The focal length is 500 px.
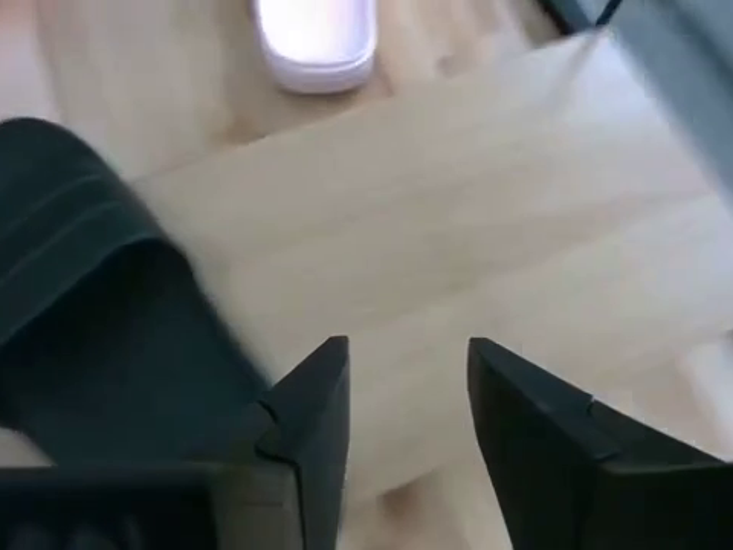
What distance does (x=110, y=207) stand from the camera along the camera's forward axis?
19.3 centimetres

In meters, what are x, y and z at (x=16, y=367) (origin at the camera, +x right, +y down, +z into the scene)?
(-0.143, 0.038, 0.204)

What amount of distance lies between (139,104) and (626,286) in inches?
12.74

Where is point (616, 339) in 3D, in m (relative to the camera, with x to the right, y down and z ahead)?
(0.125, 0.032, 0.247)

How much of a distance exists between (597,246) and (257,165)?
7.42 inches

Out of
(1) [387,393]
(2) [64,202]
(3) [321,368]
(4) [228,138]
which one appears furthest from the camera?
(4) [228,138]

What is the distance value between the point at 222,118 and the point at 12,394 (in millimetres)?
208

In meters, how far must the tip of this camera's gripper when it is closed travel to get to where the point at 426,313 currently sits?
0.141

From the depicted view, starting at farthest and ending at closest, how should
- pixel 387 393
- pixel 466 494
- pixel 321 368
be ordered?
pixel 466 494
pixel 387 393
pixel 321 368

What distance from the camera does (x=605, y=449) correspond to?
60 millimetres

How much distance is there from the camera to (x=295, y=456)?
6.2 centimetres

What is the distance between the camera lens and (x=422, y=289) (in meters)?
0.253

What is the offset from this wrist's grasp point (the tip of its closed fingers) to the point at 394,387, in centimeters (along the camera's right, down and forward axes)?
(0.2, 3.5, 12.8)

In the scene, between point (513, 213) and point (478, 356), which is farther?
point (513, 213)

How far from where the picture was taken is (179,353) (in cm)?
21.1

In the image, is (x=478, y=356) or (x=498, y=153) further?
(x=498, y=153)

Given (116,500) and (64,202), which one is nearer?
(116,500)

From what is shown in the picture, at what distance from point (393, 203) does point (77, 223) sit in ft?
0.487

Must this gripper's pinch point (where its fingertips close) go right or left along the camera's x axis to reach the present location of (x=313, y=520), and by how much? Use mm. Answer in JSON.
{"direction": "left", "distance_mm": 19}

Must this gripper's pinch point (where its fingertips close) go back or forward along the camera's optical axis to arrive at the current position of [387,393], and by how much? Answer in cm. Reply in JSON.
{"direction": "forward", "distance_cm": 12.7}

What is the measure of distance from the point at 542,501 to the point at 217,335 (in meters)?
0.168

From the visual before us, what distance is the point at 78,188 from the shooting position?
0.201 metres

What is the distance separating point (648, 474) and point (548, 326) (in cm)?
21.1

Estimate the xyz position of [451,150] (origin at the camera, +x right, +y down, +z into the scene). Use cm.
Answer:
(4.8, -7.0, 28.1)

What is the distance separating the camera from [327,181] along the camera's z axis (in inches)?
10.72

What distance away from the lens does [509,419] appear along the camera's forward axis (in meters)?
0.081

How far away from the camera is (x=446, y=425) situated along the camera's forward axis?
23.2cm
